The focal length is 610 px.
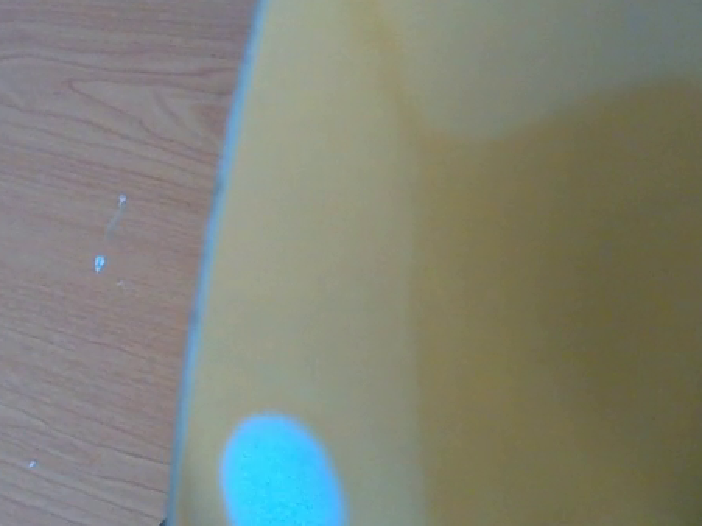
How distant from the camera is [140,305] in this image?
29.2 cm

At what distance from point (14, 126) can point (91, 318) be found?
0.388ft

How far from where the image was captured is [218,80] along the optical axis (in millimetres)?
302

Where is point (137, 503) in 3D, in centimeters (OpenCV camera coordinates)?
(-10.1, 11.5, 27.7)

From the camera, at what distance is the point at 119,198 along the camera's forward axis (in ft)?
0.993

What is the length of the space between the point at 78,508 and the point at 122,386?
64 millimetres

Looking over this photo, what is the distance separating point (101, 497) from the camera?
280 mm

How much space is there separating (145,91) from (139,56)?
0.065ft

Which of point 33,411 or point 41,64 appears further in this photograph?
point 41,64

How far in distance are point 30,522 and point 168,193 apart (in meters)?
0.179

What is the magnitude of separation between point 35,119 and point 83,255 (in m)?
0.084

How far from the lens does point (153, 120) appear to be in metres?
0.306

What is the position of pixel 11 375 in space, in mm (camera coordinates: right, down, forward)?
(-176, 59, 299)

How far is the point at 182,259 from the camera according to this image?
0.956ft

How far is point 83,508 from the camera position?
0.922 ft

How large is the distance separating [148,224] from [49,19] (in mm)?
136

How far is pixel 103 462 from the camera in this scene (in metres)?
0.283

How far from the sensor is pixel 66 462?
0.286 meters

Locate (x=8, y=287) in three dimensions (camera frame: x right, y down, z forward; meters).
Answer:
(-0.181, 0.013, 0.307)

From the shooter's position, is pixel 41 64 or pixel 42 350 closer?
pixel 42 350
